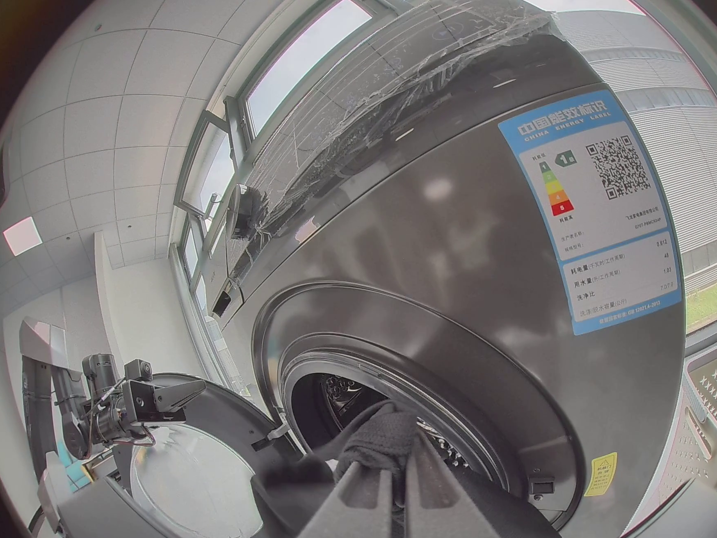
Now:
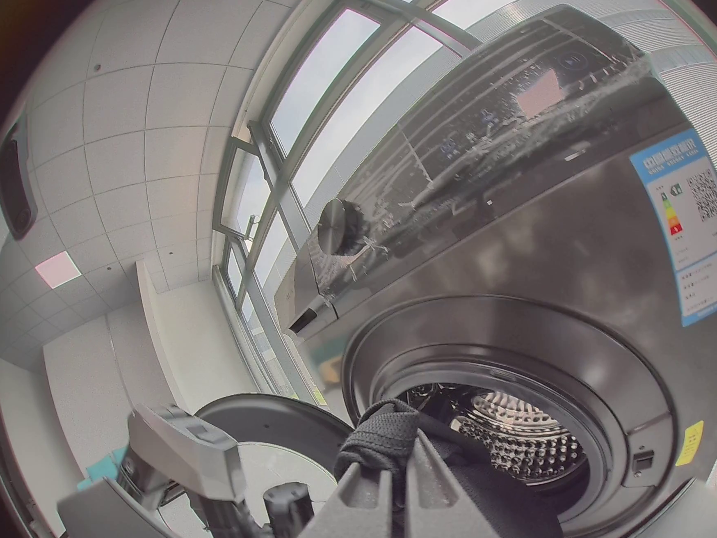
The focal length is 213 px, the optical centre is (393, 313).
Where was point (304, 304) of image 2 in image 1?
[220, 287]
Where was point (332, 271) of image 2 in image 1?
[236, 254]
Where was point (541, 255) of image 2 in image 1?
[390, 242]
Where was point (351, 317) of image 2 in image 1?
[252, 302]
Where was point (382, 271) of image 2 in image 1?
[269, 257]
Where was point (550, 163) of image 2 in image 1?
[403, 140]
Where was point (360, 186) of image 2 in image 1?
[260, 172]
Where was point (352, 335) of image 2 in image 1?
[255, 321]
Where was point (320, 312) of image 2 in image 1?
[232, 296]
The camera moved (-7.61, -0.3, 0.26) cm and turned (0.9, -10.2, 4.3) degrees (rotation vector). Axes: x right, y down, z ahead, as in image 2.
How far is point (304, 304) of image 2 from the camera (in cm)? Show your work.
Match in image 1: (220, 287)
Lens distortion: too large to triangulate
Depth by eye ~ 29.9 cm
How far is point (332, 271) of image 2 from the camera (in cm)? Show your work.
Match in image 1: (236, 254)
Lens distortion: too large to triangulate
Depth by eye ~ 23.2 cm
